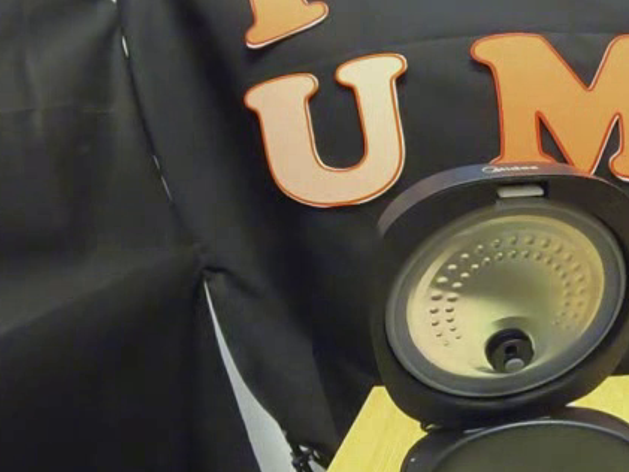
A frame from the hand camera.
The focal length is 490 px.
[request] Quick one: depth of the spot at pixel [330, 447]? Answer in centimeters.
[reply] About 117.6 cm.
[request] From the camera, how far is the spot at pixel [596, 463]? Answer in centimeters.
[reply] About 32.7 cm.
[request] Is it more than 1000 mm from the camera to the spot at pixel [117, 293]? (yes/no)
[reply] No.
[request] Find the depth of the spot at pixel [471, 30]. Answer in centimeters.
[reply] About 74.6 cm.
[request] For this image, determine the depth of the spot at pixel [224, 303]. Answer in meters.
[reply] About 1.097 m.
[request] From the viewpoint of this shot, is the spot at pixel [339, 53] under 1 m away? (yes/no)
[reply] Yes.
